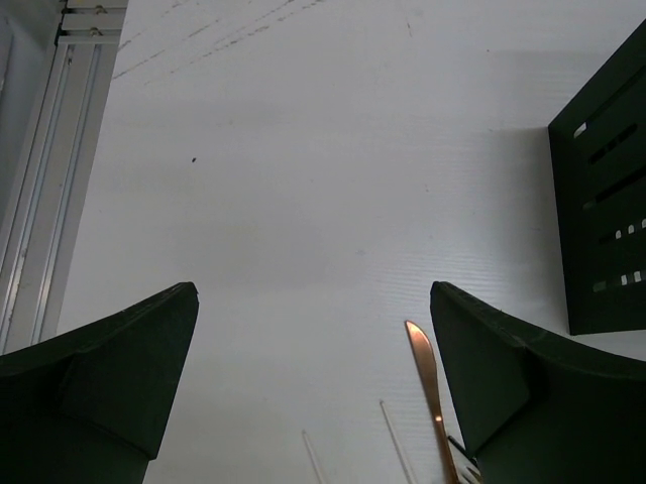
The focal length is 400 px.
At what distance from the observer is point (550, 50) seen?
0.38 m

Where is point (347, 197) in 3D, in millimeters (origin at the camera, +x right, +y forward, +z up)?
(19, 344, 44)

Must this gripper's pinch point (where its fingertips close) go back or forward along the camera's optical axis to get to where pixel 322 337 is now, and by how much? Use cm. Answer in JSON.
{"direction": "forward", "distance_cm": 16.4}

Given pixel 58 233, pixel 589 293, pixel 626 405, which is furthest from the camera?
pixel 58 233

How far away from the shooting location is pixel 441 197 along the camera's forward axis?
34.2cm

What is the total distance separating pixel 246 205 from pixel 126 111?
15.6 centimetres

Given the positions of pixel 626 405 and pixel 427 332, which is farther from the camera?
pixel 427 332

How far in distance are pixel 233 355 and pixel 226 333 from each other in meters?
0.02

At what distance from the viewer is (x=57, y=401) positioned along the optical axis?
0.237ft

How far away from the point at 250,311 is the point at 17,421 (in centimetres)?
25.9

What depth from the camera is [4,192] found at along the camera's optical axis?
378mm

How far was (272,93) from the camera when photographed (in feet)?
1.23

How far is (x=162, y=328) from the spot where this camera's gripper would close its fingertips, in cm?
5.4

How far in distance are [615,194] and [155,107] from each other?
0.39 meters

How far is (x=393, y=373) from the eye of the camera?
30.5cm

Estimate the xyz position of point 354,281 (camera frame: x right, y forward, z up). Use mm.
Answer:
(24, 325, -28)

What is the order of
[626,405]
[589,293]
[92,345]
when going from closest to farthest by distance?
1. [626,405]
2. [92,345]
3. [589,293]

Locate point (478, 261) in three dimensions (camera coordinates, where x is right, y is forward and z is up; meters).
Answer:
(0.127, 0.326, -0.012)

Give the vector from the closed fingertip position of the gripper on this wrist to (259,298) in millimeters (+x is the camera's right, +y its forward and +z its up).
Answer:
(-48, 174, -26)

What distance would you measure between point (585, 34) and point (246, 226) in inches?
14.78

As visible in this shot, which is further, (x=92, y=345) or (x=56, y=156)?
(x=56, y=156)

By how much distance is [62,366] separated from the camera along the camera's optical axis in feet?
0.24

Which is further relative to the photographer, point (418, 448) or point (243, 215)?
point (243, 215)

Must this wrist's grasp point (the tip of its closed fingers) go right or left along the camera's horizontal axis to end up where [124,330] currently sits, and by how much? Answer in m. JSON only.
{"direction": "left", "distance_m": 0.044}

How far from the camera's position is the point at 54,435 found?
7.2 cm

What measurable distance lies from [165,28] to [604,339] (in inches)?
19.36

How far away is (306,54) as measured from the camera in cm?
38.4
